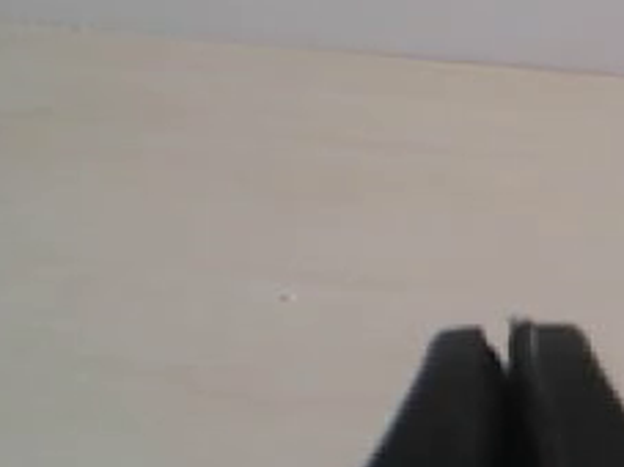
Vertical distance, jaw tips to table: 22.3cm
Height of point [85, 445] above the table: 0.0cm
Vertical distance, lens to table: 30.1cm
